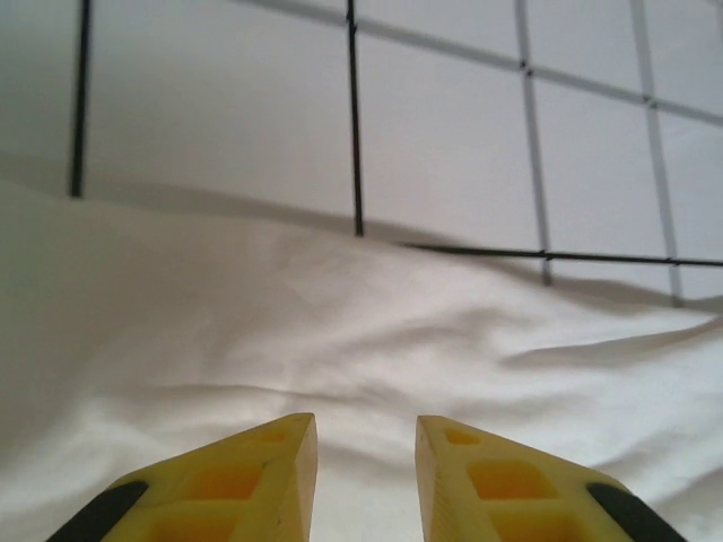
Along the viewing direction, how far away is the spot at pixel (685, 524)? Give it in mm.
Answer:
Approx. 227 mm
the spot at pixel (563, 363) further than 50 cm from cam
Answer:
No
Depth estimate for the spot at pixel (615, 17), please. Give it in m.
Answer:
Approx. 0.272 m
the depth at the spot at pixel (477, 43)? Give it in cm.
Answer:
Approx. 22.2 cm
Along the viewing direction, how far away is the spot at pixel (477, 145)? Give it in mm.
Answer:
Approx. 213 mm
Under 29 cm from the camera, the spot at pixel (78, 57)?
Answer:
Yes
